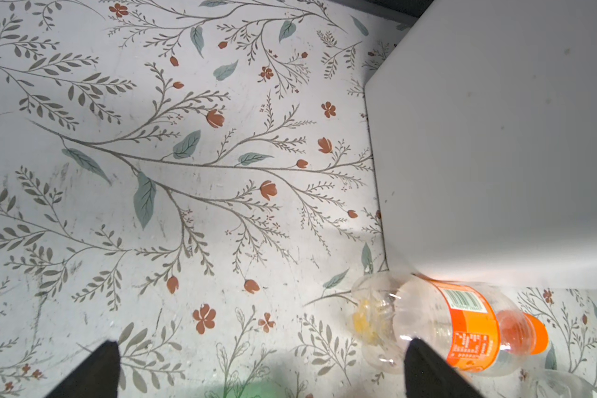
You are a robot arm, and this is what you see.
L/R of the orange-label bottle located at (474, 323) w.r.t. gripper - right
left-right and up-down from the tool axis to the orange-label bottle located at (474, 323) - right: 14.6 centimeters, down: 8.9 centimeters
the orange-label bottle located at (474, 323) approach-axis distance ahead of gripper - 8.6 centimeters
